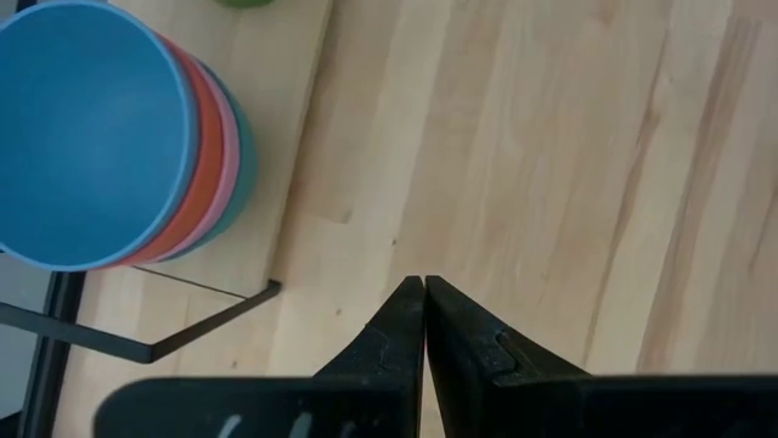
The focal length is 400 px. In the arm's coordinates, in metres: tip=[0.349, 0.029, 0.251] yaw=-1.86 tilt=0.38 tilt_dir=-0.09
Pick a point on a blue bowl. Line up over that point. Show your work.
Blue bowl: at (84, 128)
Going straight down, the gripper lands at: (425, 250)
Offset right in the picture ~ -0.232 m
Offset up in the picture ~ 0.088 m
Picture right, in the arm's axes = (cos(yaw), sin(yaw)) = (cos(-1.86), sin(-1.86)) = (-0.285, -0.958)
Picture up, in the arm's axes = (-sin(yaw), cos(yaw)) = (0.958, -0.285)
Move = offset right * picture right + offset up * picture up = -0.232 * (-0.285, -0.958) + 0.088 * (0.958, -0.285) = (0.150, 0.197) m
Target = tip + move = (0.349, 0.029) + (0.150, 0.197) = (0.499, 0.226) m
Distance to move = sqrt(0.150**2 + 0.197**2) = 0.248 m
Lined up to begin with (within 0.02 m)? 0.248 >= 0.02, so no
